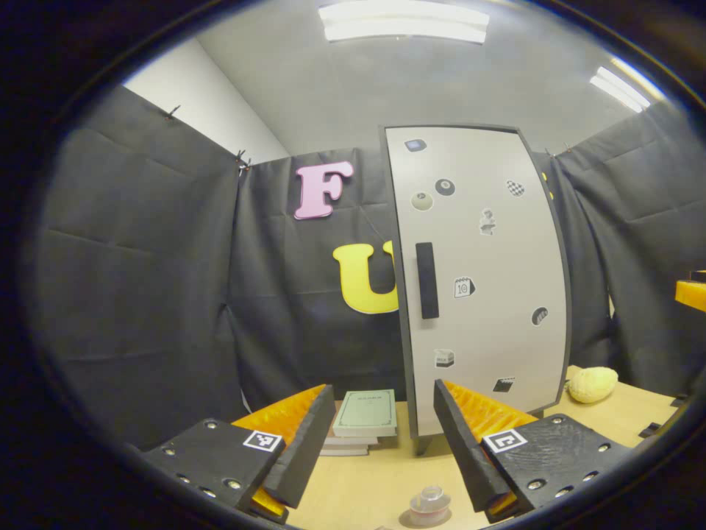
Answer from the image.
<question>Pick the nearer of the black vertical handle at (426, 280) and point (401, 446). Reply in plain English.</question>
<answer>The black vertical handle at (426, 280), I think.</answer>
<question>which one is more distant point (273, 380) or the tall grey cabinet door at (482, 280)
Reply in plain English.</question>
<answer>Point (273, 380) is further away.</answer>
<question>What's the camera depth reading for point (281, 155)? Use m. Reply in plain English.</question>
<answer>It's about 2.560 m away.</answer>
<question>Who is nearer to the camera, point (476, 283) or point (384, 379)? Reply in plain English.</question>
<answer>Pretty sure it's point (476, 283).</answer>
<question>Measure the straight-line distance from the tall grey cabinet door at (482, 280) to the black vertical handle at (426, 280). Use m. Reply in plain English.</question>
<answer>It comes to 0.117 m.</answer>
